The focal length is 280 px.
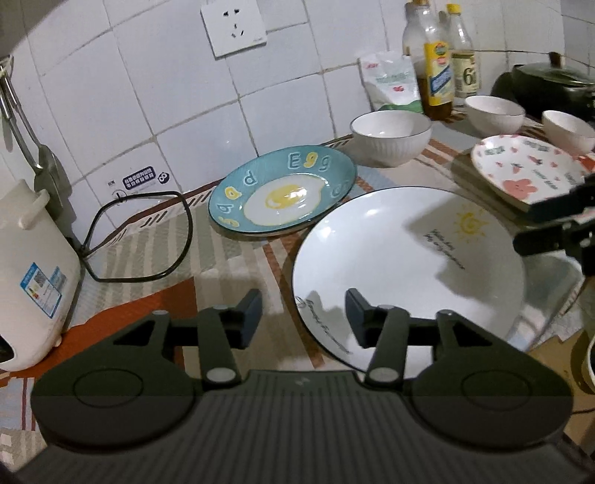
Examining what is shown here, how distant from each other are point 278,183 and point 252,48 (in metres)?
0.225

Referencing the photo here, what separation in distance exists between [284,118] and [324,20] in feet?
0.633

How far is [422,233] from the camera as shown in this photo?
0.254m

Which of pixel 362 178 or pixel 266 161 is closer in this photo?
pixel 362 178

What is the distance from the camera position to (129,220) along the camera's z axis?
0.433 meters

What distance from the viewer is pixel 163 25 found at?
11.54 inches

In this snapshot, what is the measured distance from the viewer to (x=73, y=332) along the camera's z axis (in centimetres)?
26.7

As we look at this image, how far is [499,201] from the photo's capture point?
27.2 cm

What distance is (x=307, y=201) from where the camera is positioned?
1.144 ft

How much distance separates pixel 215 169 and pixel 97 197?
0.228 metres

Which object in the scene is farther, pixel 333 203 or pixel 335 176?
pixel 335 176

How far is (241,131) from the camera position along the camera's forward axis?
0.439 metres

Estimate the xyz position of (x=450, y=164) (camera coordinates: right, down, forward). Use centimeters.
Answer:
(21.6, -9.4, 35.1)

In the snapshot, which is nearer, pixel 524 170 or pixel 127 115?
pixel 524 170

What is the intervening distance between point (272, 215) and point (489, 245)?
250 mm

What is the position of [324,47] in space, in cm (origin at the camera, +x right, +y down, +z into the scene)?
(4.1, -31.1, 39.8)

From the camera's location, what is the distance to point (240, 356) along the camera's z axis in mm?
215

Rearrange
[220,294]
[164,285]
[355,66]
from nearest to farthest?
[220,294] < [164,285] < [355,66]

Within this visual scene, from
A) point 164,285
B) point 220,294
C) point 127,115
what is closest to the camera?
point 220,294

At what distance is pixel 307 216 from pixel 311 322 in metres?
0.155

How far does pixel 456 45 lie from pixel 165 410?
0.659 meters

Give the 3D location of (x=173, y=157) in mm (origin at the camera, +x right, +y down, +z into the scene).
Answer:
(-213, -121, 419)

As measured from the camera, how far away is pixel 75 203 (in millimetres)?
381
